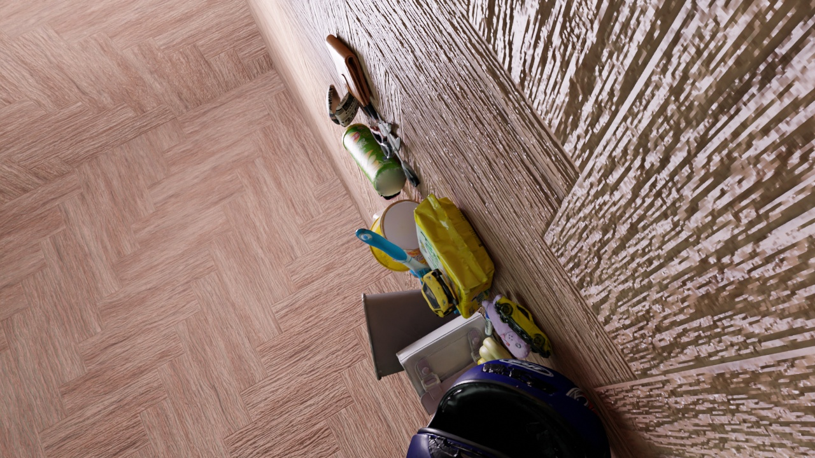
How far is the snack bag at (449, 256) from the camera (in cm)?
95.4
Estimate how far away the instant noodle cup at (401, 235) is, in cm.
118.2
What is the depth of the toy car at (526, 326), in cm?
82.1
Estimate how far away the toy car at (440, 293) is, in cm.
94.6
